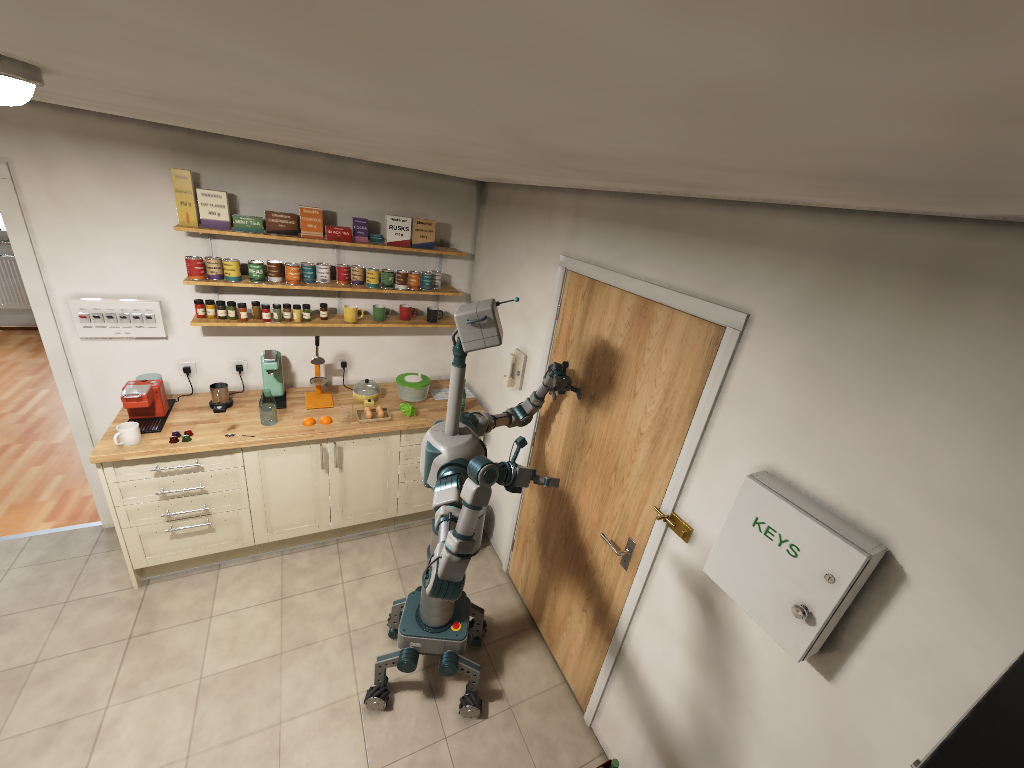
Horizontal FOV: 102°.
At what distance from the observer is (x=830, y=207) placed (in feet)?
3.236

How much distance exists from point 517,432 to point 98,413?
239.5 cm

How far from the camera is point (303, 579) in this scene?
2.485 m

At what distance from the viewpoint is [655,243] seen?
1.468 meters

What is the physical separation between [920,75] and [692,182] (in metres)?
0.765

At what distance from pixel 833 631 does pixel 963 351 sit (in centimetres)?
72.6

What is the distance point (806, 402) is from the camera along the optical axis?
41.71 inches

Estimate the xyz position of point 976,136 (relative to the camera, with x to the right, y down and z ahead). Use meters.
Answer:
(0.366, -0.195, 0.325)

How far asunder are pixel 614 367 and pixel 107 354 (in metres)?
2.691

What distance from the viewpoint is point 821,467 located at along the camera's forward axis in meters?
1.037

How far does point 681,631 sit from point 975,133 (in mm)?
1590

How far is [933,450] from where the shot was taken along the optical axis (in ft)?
2.792

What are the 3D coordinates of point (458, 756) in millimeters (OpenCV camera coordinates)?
(-235, 1638, 1813)

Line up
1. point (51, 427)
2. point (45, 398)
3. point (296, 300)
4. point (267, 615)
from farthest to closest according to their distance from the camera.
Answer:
point (45, 398) > point (51, 427) > point (296, 300) > point (267, 615)

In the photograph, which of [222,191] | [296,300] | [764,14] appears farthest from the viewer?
[296,300]

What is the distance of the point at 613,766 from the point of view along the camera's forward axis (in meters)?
1.668

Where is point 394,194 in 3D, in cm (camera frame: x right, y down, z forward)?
(-72.3, -116.6, 253.6)

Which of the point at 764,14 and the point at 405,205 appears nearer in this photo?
the point at 764,14

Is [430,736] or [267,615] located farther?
[267,615]

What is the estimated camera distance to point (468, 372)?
10.389 ft

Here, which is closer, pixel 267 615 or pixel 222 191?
pixel 222 191

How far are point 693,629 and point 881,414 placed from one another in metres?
0.943

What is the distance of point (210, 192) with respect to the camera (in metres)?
2.027
